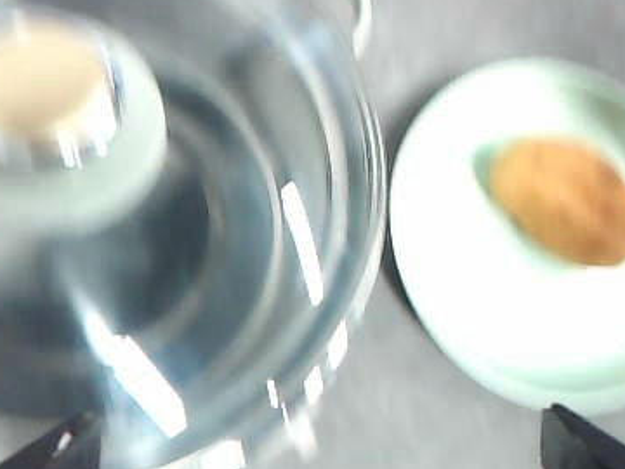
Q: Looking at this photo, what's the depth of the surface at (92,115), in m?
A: It's 0.231 m away.
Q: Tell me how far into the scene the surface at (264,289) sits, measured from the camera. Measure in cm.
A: 37.7 cm.
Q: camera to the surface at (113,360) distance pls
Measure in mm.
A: That's 370 mm.
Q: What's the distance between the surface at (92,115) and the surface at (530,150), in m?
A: It's about 0.279 m.
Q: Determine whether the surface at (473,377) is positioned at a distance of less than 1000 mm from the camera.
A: Yep
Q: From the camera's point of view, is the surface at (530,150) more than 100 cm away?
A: Nope
